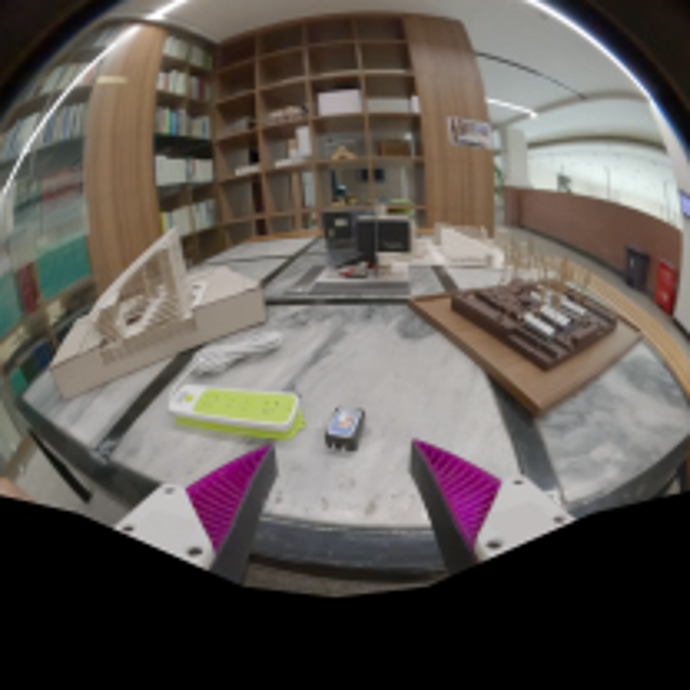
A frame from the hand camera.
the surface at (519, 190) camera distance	534.1 cm
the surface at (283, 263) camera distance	114.5 cm
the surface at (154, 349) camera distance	51.2 cm
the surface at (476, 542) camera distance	6.6 cm
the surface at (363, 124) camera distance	239.4 cm
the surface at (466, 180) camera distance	228.3 cm
